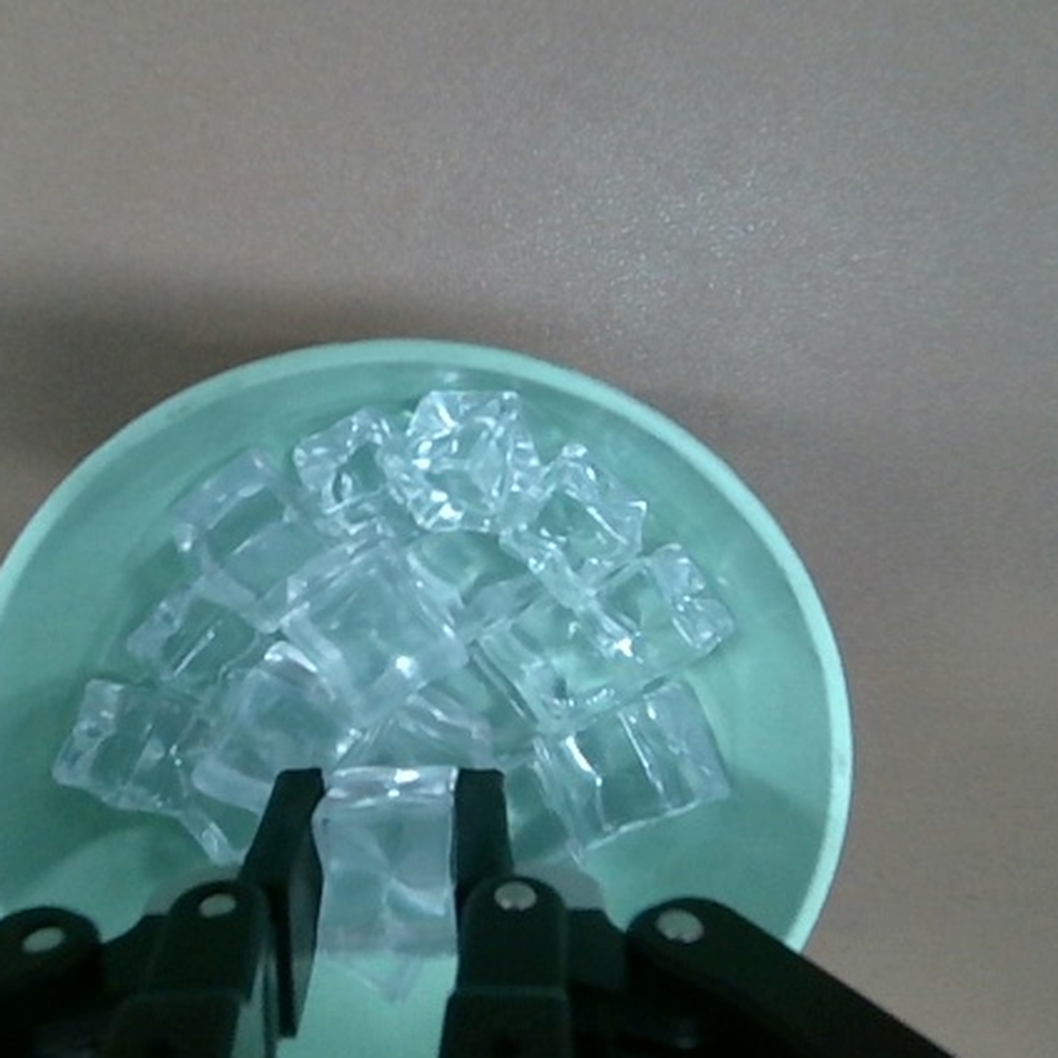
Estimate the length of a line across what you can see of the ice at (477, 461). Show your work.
Physical span ≈ 2.5 cm
Edge pixels: (383, 461), (537, 461)
Span in the image = 537 − 383 = 154 px
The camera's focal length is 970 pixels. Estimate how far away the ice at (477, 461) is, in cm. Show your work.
Distance from the camera = focal length × physical span / span in the image = 970 × 2.5 / 154 = 15.7 cm
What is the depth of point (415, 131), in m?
0.177
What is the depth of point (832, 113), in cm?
17.8
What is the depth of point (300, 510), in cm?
16.3
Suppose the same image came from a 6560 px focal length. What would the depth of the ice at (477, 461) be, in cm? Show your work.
Distance from the camera = focal length × physical span / span in the image = 6560 × 2.5 / 154 = 106.5 cm
